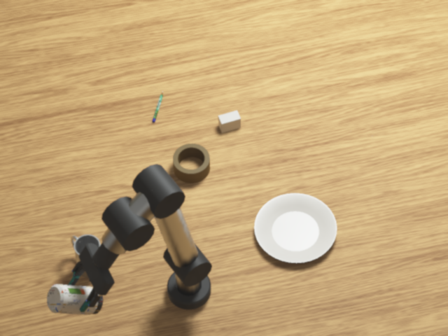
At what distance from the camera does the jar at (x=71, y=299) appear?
The camera is separated from the jar at (x=71, y=299) by 12.5 feet.
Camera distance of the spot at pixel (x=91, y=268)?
The spot at pixel (x=91, y=268) lies at roughly 12.4 feet from the camera.
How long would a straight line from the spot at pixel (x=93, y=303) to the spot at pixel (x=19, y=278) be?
The actual distance between the spot at pixel (x=93, y=303) and the spot at pixel (x=19, y=278) is close to 1.6 feet.
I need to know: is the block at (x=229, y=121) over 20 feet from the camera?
No.
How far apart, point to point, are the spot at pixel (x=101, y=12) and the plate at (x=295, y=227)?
Going straight from the spot at pixel (x=101, y=12) to the plate at (x=295, y=227) covers 3.2 feet.
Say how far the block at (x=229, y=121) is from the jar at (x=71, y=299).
The distance from the block at (x=229, y=121) to the jar at (x=71, y=299) is 2.9 feet.
